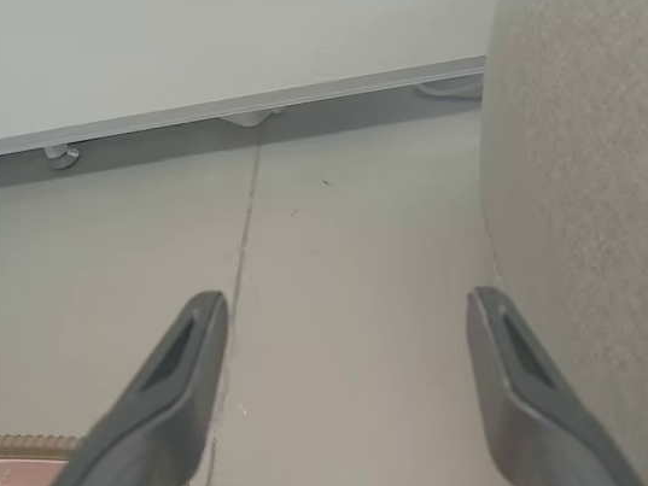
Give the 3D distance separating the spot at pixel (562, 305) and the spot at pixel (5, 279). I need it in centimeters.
They're about 61.6 cm apart.

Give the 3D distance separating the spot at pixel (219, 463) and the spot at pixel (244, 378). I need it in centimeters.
They're about 7.6 cm apart.

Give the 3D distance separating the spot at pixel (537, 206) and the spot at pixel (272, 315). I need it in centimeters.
They're about 34.0 cm apart.

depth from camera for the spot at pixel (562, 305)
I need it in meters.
It's about 0.224 m away.

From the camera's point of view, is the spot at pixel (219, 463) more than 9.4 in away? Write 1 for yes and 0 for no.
1

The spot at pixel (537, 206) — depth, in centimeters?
Roughly 25.0 cm.

